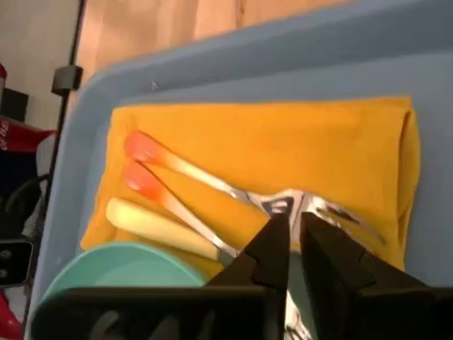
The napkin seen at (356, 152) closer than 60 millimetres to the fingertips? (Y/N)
Y
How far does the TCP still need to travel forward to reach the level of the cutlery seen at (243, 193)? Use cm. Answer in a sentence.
Moving straight along its axis, the tool tip reaches the level of the cutlery seen at (243, 193) after 5.8 centimetres.
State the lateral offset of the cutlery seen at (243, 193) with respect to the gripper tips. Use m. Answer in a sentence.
The lateral offset of the cutlery seen at (243, 193) from the gripper fingertips is 0.021 metres to the left.
